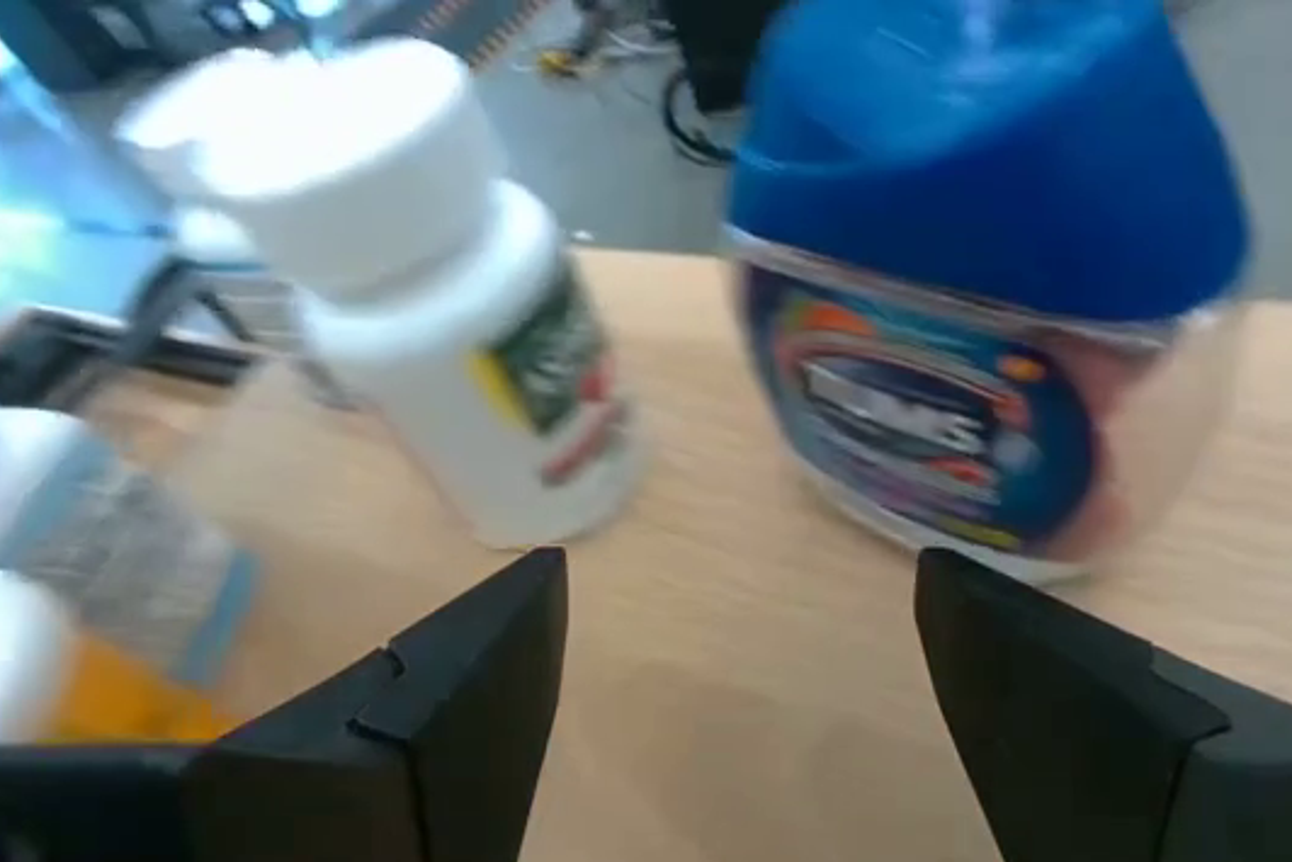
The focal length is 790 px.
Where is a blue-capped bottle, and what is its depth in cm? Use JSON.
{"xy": [992, 231], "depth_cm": 8.9}
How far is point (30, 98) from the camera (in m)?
4.08
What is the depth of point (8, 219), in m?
3.42
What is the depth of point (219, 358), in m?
0.53
